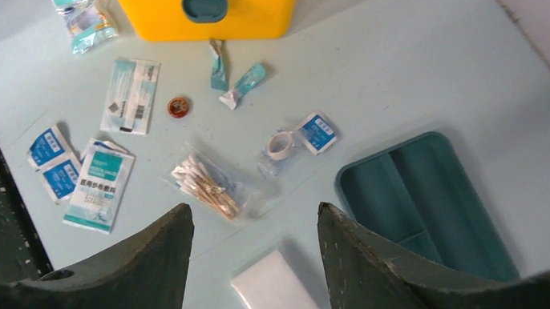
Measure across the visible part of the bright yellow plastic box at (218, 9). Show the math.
True size: about 20.1 cm
Opposite edges: (123, 9), (293, 9)
Apparent size = 293 - 123 = 170 px
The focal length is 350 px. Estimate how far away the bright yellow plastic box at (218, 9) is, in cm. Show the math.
Distance from the camera = focal length * true size / apparent size = 350 * 20.1 / 170 = 41.4 cm
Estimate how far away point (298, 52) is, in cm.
47.2
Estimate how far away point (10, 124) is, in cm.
44.2
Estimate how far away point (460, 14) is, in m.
0.491
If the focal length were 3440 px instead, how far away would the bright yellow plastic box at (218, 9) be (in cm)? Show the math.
Distance from the camera = focal length * true size / apparent size = 3440 * 20.1 / 170 = 406.7 cm
